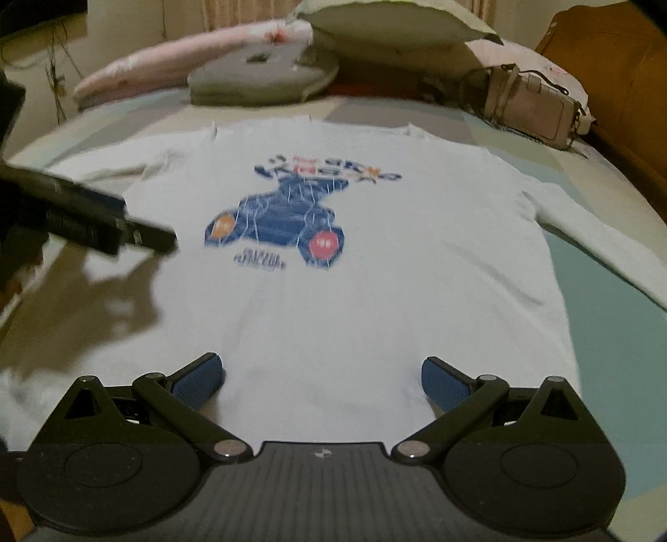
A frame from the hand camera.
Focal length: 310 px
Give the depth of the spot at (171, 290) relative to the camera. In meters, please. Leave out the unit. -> 0.181
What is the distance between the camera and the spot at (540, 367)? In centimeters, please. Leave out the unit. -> 14.0
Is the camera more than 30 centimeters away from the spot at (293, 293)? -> no
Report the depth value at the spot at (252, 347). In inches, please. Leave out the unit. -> 6.1
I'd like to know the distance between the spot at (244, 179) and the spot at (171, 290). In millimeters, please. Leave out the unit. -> 152
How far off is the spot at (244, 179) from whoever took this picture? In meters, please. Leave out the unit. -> 0.286
